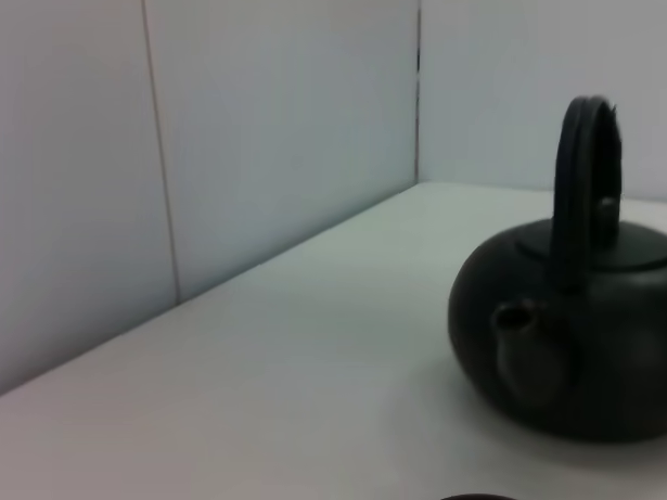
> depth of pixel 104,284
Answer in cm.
Approximately 44.4 cm
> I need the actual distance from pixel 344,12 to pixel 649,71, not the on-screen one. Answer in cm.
Approximately 30.8 cm
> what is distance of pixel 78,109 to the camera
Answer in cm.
Approximately 40.5 cm
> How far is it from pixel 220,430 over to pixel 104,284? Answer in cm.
Approximately 15.8 cm
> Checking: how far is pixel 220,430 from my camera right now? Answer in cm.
Approximately 34.0 cm
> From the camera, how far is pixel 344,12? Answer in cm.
Approximately 63.2 cm
